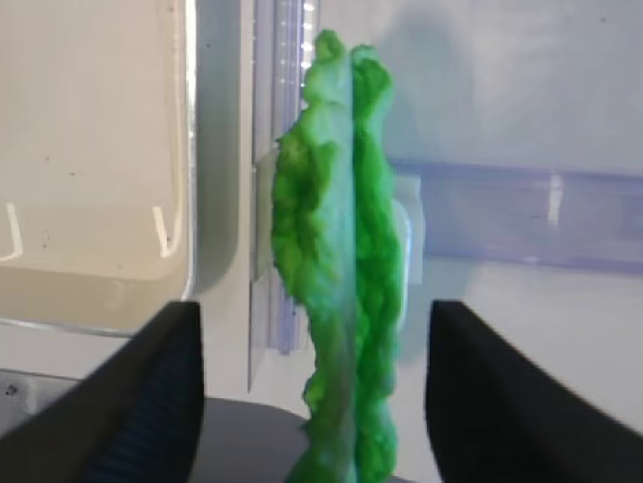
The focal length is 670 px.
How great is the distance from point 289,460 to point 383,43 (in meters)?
0.416

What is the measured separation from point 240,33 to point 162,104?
3.7cm

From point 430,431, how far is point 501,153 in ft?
0.407

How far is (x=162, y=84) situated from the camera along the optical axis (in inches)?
8.88

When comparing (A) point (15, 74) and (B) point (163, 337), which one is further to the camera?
(A) point (15, 74)

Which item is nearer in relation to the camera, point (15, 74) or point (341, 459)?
point (341, 459)

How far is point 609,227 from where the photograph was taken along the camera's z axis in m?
0.223

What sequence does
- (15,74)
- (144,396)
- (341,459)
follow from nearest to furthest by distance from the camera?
(144,396) → (341,459) → (15,74)

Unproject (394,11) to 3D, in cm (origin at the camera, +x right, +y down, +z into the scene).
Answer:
(2.3, -7.3, 21.0)

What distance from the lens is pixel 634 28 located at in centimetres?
20.1

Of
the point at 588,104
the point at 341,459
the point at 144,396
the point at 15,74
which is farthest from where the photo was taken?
the point at 15,74

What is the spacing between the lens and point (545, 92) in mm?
211

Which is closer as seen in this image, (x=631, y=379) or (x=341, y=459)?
(x=341, y=459)

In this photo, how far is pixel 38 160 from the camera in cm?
24.2

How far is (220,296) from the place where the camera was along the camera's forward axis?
251 millimetres

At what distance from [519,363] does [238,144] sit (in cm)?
15.5

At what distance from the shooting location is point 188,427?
111 millimetres

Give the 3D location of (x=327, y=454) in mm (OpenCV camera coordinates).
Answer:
(1, 37, 120)

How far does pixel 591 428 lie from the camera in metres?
0.079

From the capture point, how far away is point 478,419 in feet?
0.307

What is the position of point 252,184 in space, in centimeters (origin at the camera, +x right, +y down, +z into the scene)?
(-2.4, -2.0, 23.5)

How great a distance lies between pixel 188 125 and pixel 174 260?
59mm

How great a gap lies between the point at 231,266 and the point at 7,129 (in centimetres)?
9.4
